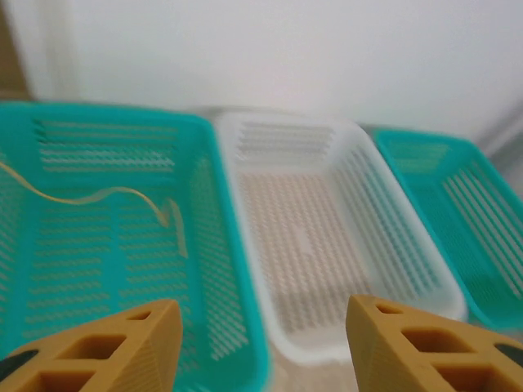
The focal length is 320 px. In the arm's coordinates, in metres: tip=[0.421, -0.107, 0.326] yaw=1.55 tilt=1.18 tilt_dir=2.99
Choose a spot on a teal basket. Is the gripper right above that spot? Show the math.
Teal basket: at (78, 265)
Going straight down, the gripper lands: below the image
Gap right in the image: about -0.129 m
Gap up in the image: about 0.142 m
Image right, in the arm's axes = (cos(yaw), sin(yaw)) = (cos(1.55), sin(1.55)) = (0.021, 1.000)
Image up, in the arm's axes = (-sin(yaw), cos(yaw)) = (-1.000, 0.021)
Move = gap right * image right + gap up * image up = -0.129 * (0.021, 1.000) + 0.142 * (-1.000, 0.021) = (-0.145, -0.126) m
New position = tip + move = (0.421, -0.107) + (-0.145, -0.126) = (0.276, -0.233) m
Length of the move = sqrt((-0.145)^2 + (-0.126)^2) = 0.192 m
Lined up (within 0.02 m)? 0.192 >= 0.02, so no
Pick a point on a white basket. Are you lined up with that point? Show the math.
White basket: at (333, 230)
Going straight down, the gripper lands: below the image
Gap right in the image: about 0.219 m
Gap up in the image: about 0.261 m
Image right, in the arm's axes = (cos(yaw), sin(yaw)) = (cos(1.55), sin(1.55)) = (0.021, 1.000)
Image up, in the arm's axes = (-sin(yaw), cos(yaw)) = (-1.000, 0.021)
Move = gap right * image right + gap up * image up = 0.219 * (0.021, 1.000) + 0.261 * (-1.000, 0.021) = (-0.256, 0.224) m
New position = tip + move = (0.421, -0.107) + (-0.256, 0.224) = (0.165, 0.117) m
Length of the move = sqrt((-0.256)^2 + 0.224^2) = 0.340 m
Lined up (within 0.02 m)? 0.340 >= 0.02, so no
